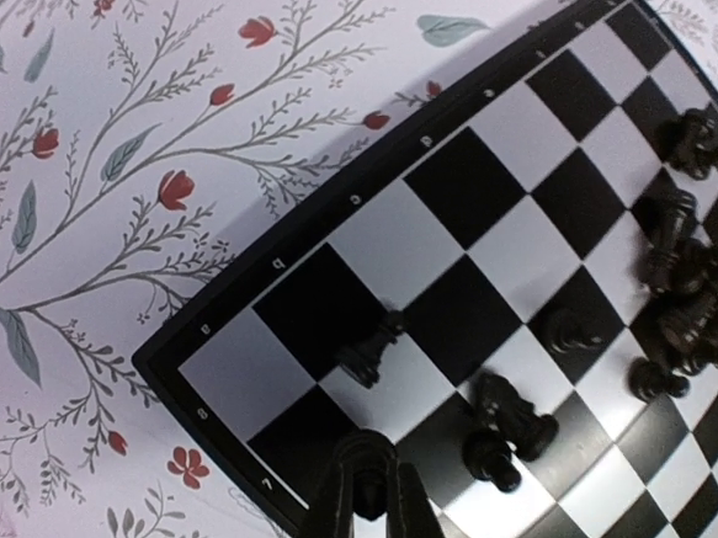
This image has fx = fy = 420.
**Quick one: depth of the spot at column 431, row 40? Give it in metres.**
I'd estimate 0.156 metres.

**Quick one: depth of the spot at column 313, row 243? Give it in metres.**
I'd estimate 0.131 metres.

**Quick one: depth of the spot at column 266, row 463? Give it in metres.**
I'd estimate 0.126 metres.

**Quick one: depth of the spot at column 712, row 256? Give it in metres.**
I'd estimate 0.122 metres.

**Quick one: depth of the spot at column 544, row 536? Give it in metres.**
I'd estimate 0.127 metres.

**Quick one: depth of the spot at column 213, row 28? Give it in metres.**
I'd estimate 0.152 metres.

